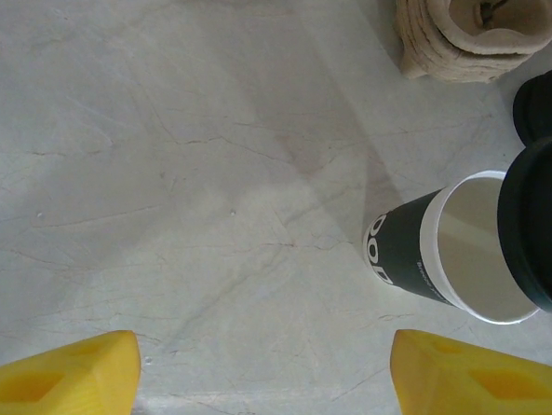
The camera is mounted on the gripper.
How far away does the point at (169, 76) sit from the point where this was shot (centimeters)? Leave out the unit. 28.7
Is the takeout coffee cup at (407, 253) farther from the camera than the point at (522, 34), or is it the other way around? point at (522, 34)
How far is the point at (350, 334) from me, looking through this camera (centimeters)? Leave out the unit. 29.7
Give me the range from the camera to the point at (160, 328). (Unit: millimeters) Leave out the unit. 261
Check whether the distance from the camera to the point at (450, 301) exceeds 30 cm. no
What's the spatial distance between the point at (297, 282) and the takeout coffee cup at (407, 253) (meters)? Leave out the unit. 0.093
